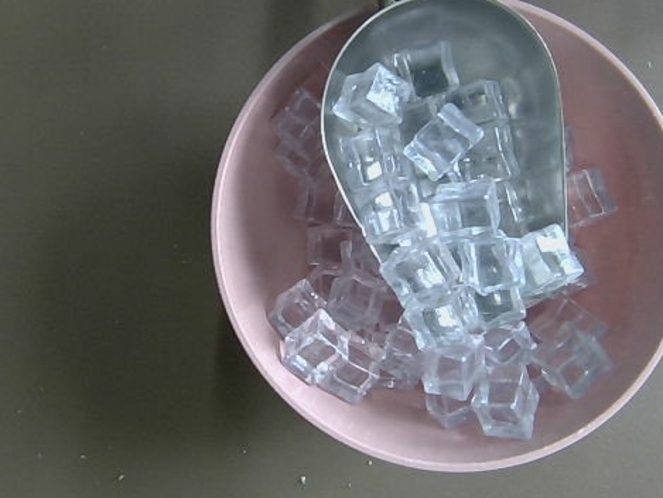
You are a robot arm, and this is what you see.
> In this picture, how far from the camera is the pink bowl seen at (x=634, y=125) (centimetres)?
around 29.2 centimetres
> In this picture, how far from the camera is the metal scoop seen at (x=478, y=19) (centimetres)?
around 26.8 centimetres
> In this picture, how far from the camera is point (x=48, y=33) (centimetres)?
around 36.5 centimetres
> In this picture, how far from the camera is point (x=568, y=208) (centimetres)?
around 32.0 centimetres
